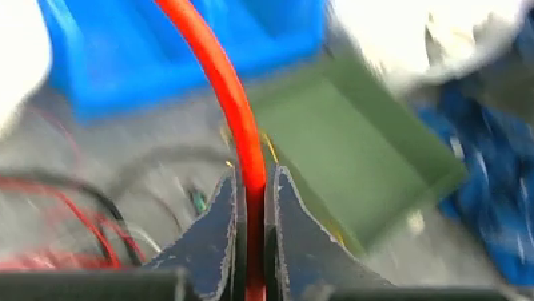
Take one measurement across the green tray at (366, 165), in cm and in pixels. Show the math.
True size ≈ 21.2 cm
Opposite edges: (302, 70), (406, 215)
Apparent size = sqrt((406 - 302)^2 + (215 - 70)^2) = 178 px
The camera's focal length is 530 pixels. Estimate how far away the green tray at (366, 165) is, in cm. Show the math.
Depth = focal length * true size / apparent size = 530 * 21.2 / 178 = 63.1 cm
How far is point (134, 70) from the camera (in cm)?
60.9
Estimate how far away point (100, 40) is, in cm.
62.1
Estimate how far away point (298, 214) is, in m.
0.10
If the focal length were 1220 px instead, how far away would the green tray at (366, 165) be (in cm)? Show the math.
Depth = focal length * true size / apparent size = 1220 * 21.2 / 178 = 145.3 cm
